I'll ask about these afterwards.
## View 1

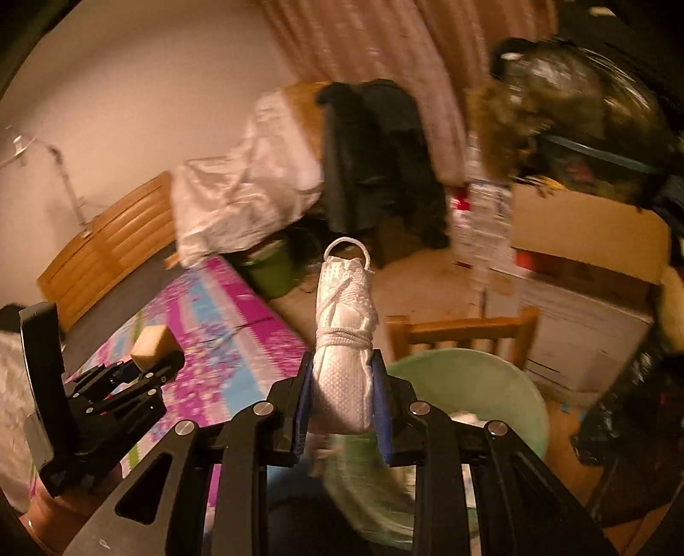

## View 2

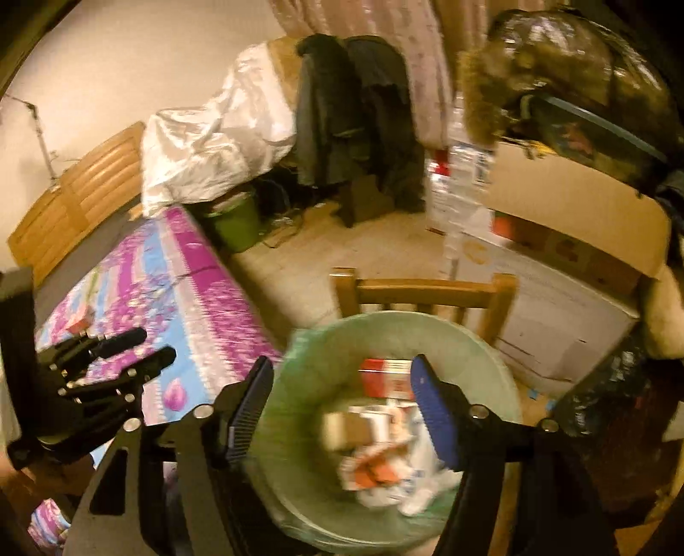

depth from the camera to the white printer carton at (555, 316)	45 cm
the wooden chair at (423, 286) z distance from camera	33 cm
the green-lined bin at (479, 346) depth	24 cm
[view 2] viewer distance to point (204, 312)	38 cm
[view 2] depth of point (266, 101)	113 cm
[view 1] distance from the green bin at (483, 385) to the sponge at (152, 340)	40 cm
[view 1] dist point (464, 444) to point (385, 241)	145 cm
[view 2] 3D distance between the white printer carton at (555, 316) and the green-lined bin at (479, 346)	41 cm
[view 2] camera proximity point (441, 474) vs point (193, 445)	Point (193, 445)
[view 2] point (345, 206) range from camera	140 cm
